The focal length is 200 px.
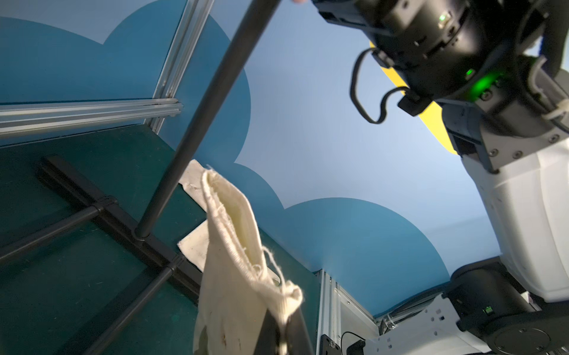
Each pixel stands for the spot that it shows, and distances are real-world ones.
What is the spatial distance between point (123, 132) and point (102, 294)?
357mm

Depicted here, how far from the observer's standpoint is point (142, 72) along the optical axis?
477 mm

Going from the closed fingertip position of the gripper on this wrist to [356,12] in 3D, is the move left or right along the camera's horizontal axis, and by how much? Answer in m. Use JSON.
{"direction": "right", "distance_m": 0.048}

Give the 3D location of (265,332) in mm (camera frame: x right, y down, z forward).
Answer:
(-5, 48, 73)

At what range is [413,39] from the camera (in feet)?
0.459

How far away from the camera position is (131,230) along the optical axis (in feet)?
1.122

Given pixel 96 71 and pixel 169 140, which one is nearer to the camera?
pixel 96 71

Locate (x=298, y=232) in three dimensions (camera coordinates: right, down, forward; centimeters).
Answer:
(6.2, 12.9, 67.6)

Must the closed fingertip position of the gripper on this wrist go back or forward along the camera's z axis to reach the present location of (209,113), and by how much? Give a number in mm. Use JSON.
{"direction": "forward", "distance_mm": 134}

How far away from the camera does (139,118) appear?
492 mm

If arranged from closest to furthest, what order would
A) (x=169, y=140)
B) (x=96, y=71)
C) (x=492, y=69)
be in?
(x=492, y=69) → (x=96, y=71) → (x=169, y=140)

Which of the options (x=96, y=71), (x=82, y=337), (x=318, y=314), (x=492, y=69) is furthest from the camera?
(x=318, y=314)

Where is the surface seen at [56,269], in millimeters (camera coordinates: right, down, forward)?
(-317, 100, 279)

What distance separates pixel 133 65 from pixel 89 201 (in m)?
0.303

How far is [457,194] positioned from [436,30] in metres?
0.515

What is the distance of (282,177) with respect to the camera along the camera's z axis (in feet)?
1.974

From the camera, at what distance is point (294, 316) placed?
0.081m

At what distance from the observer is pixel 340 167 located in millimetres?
546

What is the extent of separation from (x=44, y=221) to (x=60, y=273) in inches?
3.22

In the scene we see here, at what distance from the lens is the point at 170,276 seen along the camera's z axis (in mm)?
356

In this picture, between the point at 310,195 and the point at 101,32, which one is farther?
the point at 310,195

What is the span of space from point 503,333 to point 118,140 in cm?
73.9

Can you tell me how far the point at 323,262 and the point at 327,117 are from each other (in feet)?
1.518

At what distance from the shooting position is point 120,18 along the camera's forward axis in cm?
36.1

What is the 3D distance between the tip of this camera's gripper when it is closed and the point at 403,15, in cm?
16.1

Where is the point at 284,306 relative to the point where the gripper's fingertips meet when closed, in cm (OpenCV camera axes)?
(0.1, -0.9, -1.8)

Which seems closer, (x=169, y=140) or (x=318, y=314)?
(x=318, y=314)
